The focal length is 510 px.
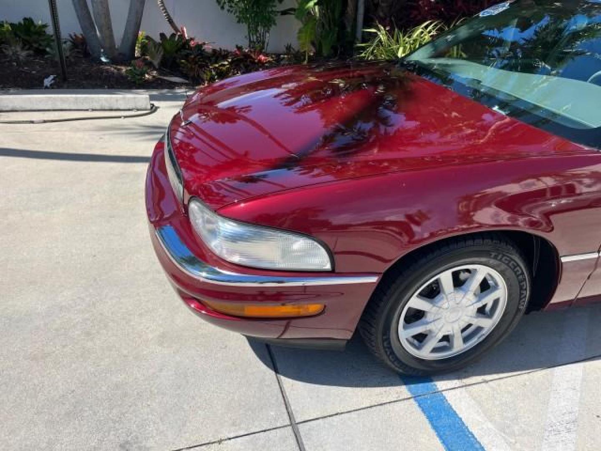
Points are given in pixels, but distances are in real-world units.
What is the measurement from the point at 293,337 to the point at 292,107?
3.97ft

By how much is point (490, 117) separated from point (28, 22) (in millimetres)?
6970

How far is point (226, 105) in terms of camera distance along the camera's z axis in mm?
2809

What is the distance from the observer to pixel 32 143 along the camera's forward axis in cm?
486

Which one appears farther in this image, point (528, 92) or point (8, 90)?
point (8, 90)

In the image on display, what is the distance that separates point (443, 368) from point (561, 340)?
79 cm

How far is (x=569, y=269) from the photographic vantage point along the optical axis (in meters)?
2.31

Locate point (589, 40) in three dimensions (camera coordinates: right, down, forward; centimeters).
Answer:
(161, -103, 285)

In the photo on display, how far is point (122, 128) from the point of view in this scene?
5.39 metres

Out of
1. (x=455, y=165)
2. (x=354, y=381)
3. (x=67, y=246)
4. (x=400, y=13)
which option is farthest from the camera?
(x=400, y=13)

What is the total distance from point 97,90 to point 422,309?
5.44 meters

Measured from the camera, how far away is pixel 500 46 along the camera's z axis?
10.5ft

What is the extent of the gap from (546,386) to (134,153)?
386cm

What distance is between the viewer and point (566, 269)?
2303 millimetres

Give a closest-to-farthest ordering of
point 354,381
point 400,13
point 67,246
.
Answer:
point 354,381, point 67,246, point 400,13

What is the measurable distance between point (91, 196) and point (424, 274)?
111 inches

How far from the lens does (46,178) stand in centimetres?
417

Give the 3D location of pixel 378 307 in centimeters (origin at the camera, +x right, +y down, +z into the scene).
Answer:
(33, 35, 214)

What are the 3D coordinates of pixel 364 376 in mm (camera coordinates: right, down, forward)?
(313, 730, 2480)

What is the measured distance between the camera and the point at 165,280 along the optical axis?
304 cm

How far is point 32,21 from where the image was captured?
23.4 feet

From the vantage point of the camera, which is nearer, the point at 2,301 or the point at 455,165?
the point at 455,165

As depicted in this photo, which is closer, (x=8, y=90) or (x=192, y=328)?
(x=192, y=328)
